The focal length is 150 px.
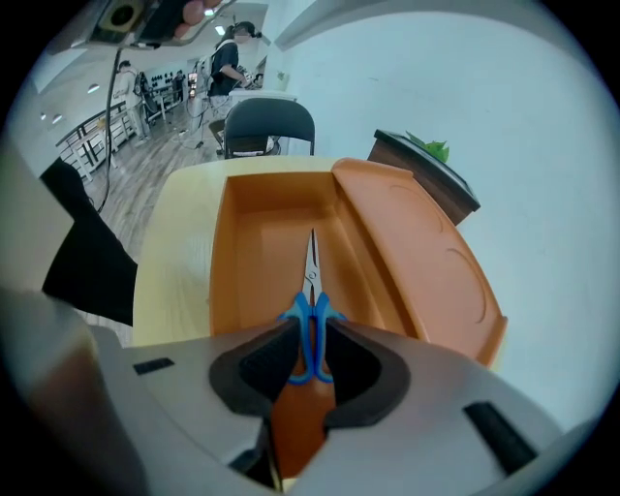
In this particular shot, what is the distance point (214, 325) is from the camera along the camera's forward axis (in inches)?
2.79

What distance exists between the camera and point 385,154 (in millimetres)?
215

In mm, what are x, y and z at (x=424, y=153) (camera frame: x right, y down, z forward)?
(238, -197, 233)

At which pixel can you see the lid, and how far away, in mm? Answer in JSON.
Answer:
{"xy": [426, 261], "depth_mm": 114}

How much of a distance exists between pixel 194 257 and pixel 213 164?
0.219m

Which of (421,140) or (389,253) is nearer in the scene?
(389,253)

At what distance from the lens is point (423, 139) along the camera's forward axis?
316mm

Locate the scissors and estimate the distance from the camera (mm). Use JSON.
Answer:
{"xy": [311, 290], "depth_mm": 139}

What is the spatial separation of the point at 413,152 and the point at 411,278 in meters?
0.208

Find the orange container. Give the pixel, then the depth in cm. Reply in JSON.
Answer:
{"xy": [228, 261], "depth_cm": 11.8}

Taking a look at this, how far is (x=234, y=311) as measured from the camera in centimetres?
11.2

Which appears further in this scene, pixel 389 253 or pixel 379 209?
pixel 379 209

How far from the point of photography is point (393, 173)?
179mm

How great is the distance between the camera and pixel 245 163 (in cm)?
26.1

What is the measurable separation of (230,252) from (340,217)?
0.465ft

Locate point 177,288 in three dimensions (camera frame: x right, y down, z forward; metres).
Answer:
(-0.143, 0.045, 0.120)

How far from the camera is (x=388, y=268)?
0.109 m

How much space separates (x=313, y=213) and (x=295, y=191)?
0.131 feet

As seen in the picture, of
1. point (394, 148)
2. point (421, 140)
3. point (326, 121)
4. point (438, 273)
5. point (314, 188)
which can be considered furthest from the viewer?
point (326, 121)

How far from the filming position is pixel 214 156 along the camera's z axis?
1539mm
